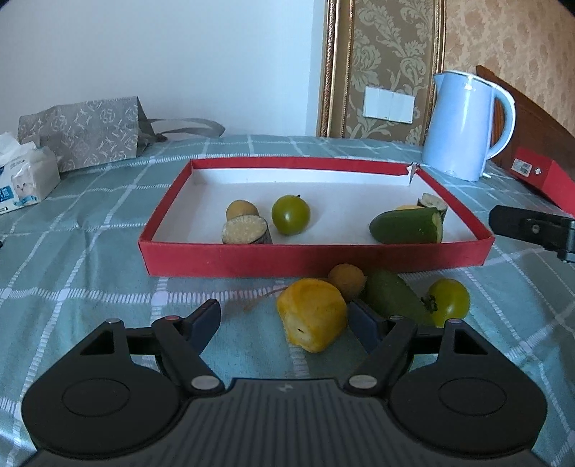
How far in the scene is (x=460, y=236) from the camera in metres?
0.256

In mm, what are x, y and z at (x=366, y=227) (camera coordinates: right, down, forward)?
(83, -12, 269)

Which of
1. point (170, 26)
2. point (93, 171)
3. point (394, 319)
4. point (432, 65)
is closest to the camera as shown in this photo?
point (394, 319)

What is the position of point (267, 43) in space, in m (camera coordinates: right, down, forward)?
(-0.049, -0.546, 0.604)

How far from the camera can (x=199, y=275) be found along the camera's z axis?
19.3 centimetres

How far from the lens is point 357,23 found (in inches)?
20.98

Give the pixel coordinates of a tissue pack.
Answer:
[25,176]

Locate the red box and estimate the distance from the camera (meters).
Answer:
(316,257), 0.189 meters

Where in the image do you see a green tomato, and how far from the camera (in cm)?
[449, 300], 15.3 cm

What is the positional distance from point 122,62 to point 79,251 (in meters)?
0.660

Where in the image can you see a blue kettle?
(464, 126)

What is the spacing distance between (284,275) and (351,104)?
64.1cm

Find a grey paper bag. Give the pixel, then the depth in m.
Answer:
(83, 137), 0.369 m

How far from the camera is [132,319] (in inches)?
6.17

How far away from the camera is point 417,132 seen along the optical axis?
29.33 inches

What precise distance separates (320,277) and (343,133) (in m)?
0.611

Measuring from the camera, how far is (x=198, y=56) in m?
0.586

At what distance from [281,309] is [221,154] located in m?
0.360

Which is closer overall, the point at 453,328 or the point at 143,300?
the point at 453,328

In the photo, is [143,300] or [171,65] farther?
[171,65]

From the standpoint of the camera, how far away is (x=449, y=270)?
0.216 metres

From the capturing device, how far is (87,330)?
13.9 centimetres

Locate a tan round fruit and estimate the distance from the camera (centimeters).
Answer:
[346,280], 17.8 centimeters
